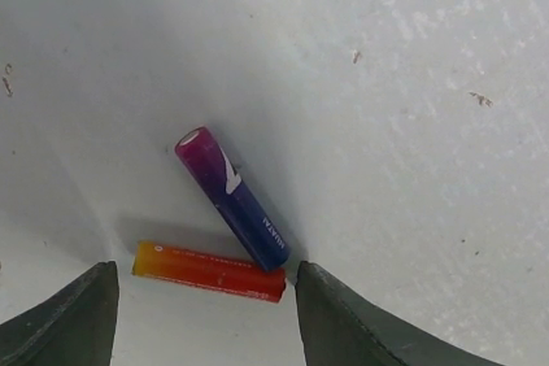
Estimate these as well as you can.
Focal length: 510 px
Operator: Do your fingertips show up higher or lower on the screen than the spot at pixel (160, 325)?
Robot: Higher.
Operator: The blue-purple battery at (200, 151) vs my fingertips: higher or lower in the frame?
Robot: Higher.
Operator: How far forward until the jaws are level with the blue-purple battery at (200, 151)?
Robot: 1.3 cm.
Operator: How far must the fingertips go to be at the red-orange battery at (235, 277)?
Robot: 0.9 cm.
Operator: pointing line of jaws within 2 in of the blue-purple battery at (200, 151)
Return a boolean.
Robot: True
